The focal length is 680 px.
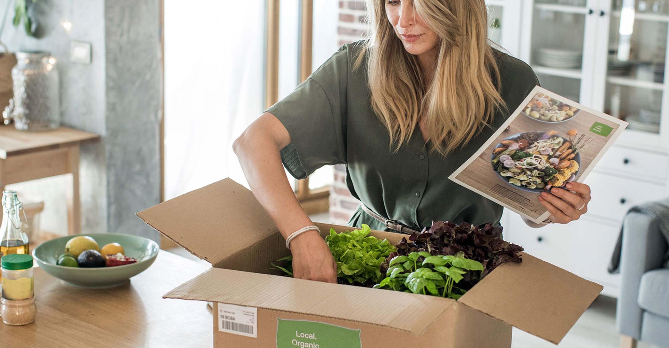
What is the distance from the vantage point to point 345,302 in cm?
97

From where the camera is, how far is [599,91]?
3.47 metres

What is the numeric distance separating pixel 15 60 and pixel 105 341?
2831mm

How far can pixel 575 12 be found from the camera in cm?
352

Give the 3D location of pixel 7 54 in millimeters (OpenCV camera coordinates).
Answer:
(-1721, -628, 3582)

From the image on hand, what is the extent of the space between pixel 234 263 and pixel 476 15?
29.3 inches

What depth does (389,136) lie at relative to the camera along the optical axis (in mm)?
1601

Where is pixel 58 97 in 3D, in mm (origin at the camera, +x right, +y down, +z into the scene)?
(-1463, -407, 3613)

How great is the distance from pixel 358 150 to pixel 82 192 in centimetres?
251

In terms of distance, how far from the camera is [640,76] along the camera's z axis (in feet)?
11.2

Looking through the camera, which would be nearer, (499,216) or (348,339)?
(348,339)

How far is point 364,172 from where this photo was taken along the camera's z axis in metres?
1.65

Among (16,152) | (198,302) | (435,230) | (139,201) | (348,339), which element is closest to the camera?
(348,339)

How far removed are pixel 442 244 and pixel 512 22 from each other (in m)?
2.79

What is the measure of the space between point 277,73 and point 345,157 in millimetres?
3165

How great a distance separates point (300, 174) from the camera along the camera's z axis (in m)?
1.57

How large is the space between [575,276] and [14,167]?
2808 millimetres

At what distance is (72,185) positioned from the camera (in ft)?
11.6

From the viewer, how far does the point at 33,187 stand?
12.9 ft

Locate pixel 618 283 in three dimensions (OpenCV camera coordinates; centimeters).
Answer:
(143, 55, 342)

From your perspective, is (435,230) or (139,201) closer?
(435,230)

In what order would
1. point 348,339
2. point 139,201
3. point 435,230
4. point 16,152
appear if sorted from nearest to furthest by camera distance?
point 348,339 → point 435,230 → point 16,152 → point 139,201
